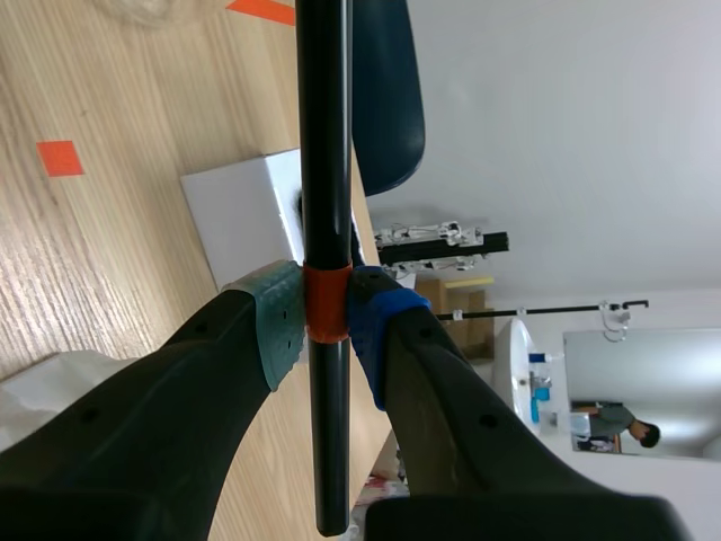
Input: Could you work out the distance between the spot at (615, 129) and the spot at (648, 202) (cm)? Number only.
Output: 48.4
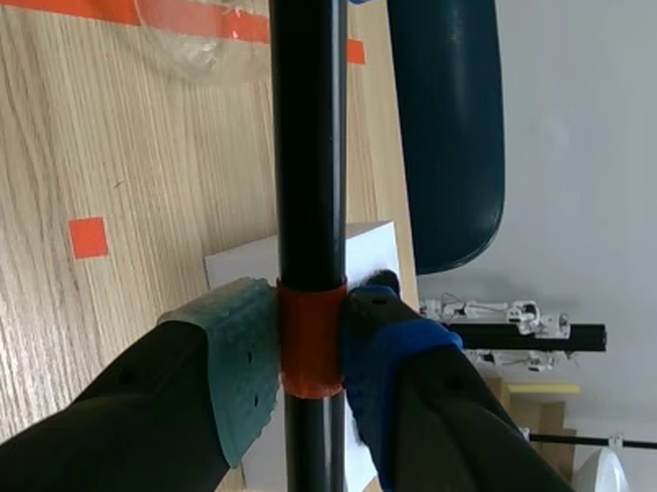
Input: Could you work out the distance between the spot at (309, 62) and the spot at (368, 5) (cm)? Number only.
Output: 52.4
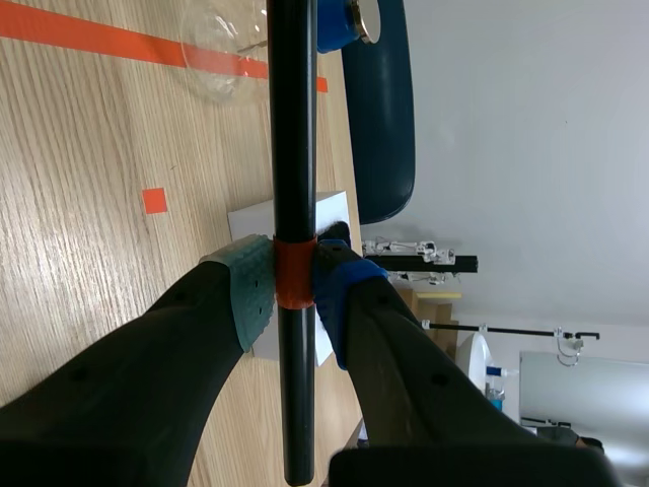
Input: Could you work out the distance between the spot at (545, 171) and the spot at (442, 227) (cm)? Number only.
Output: 57.2
